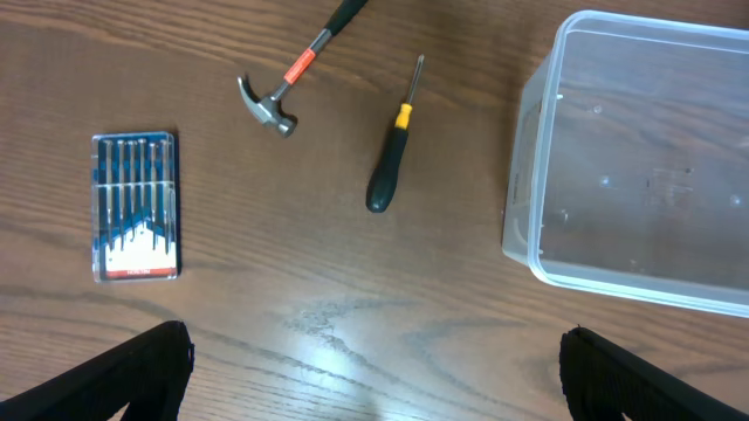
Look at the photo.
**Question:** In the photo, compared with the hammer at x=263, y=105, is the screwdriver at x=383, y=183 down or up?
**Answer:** down

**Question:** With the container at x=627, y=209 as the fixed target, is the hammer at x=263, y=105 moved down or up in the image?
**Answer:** down

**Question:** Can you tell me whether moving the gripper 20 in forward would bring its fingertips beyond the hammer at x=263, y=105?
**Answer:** yep

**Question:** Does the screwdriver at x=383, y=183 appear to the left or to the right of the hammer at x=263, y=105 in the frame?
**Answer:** right

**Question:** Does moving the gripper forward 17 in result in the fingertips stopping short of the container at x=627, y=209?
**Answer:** nope

